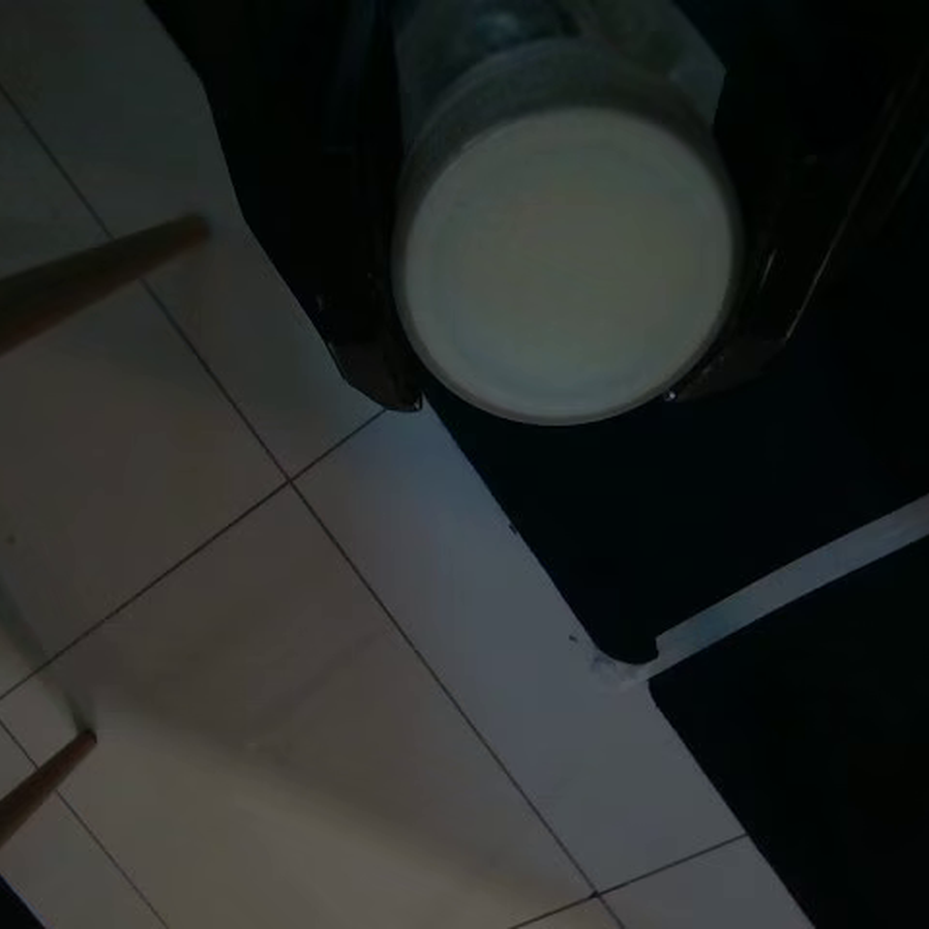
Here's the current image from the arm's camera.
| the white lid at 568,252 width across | 0.030 metres. |
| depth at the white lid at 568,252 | 0.069 metres. |
